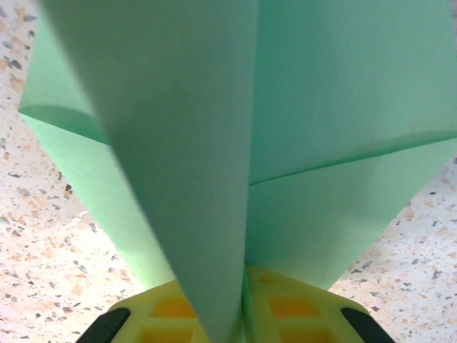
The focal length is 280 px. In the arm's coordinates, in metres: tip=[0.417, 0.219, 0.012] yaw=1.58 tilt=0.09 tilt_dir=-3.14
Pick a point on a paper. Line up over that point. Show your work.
Paper: at (368, 71)
Where the gripper would land: (233, 277)
Error right in the image ≈ 0.034 m
Error up in the image ≈ 0.065 m
Image right, in the arm's axes = (cos(yaw), sin(yaw)) = (cos(1.58), sin(1.58)) = (-0.009, 1.000)
Image up, in the arm's axes = (-sin(yaw), cos(yaw)) = (-1.000, -0.009)
Move = error right × image right + error up × image up = 0.034 × (-0.009, 1.000) + 0.065 × (-1.000, -0.009) = (-0.065, 0.033) m
Goal = tip + move = (0.417, 0.219) + (-0.065, 0.033) = (0.352, 0.252) m
Length of the move = √((-0.065)² + 0.033²) = 0.073 m
Lined up before moving (within 0.02 m)? 0.073 ≥ 0.02, so no
